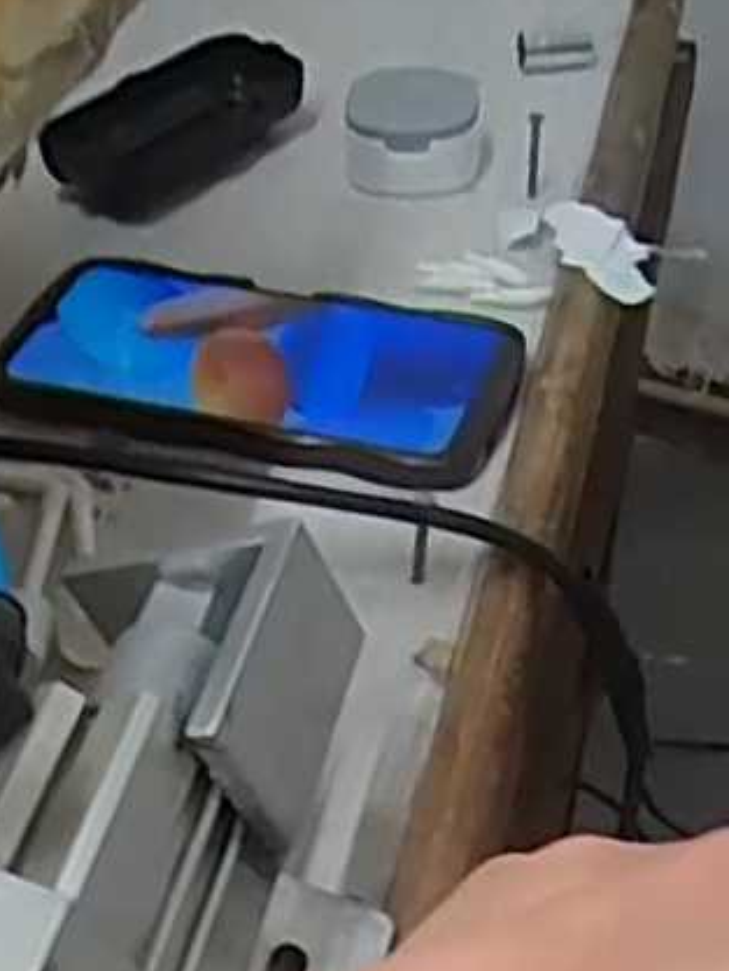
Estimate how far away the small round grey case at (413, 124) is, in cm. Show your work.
Endpoints: (345, 132), (483, 133)
Real size ≈ 5.5 cm
Size in pixels = sqrt((483 - 345)^2 + (133 - 132)^2) = 138 px
Focal length ≈ 1540 px
Distance from the camera = focal length * real size / size in pixels = 1540 * 5.5 / 138 = 61.4 cm
